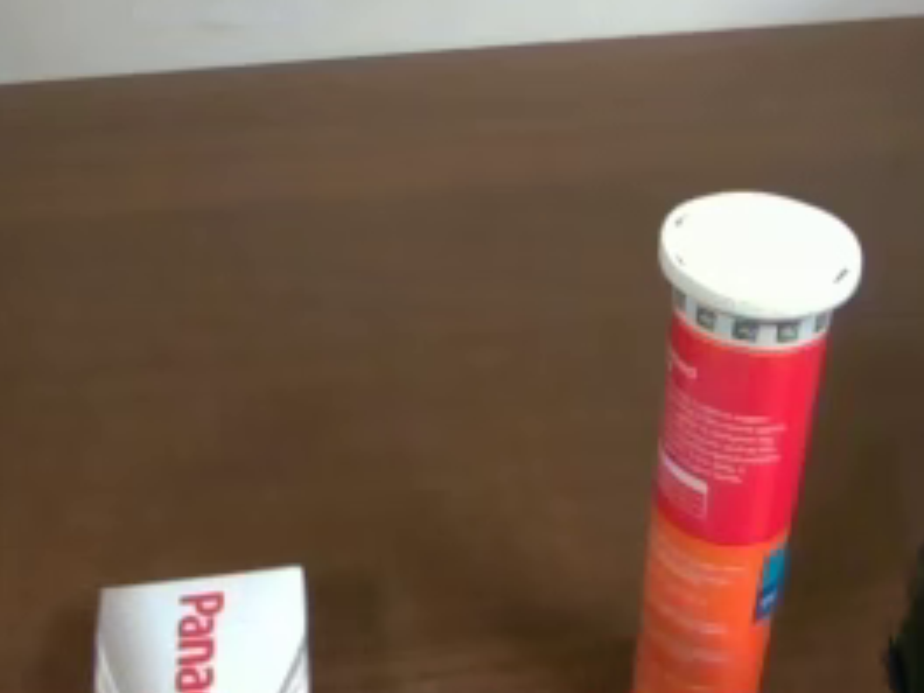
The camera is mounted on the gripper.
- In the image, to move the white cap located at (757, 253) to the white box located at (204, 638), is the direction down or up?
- Down
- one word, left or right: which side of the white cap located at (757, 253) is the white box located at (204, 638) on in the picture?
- Left
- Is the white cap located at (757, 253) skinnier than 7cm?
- Yes
